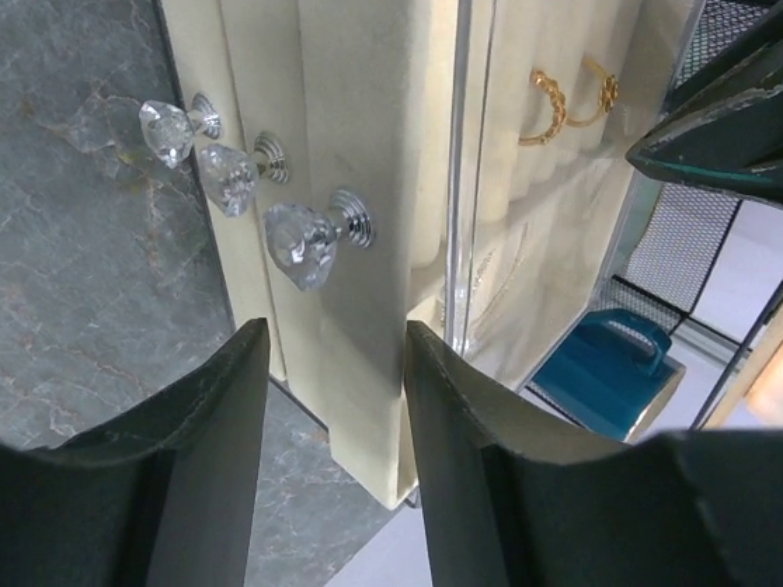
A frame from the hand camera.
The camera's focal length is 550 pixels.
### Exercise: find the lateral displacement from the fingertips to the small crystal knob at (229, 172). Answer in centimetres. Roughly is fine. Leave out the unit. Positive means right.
-3

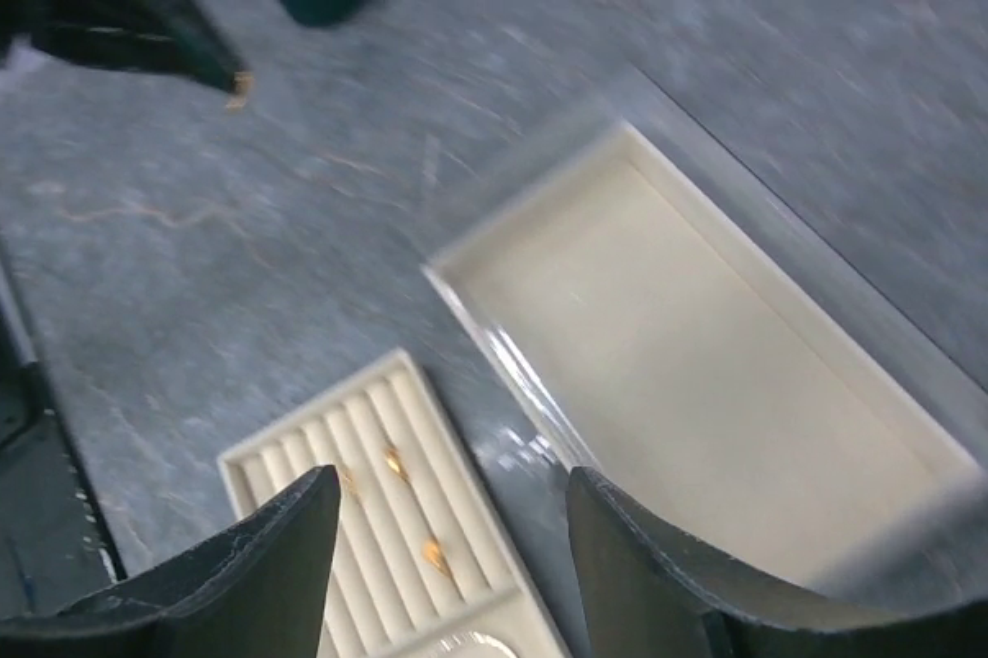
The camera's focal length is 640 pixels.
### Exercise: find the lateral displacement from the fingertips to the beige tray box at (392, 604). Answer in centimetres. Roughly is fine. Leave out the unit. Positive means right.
-3

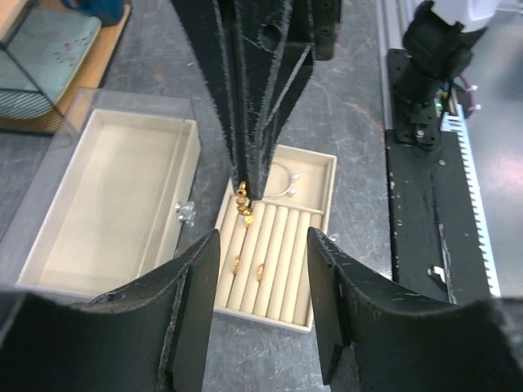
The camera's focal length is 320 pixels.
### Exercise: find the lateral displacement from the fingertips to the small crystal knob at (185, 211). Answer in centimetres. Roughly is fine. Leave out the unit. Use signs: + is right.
-9

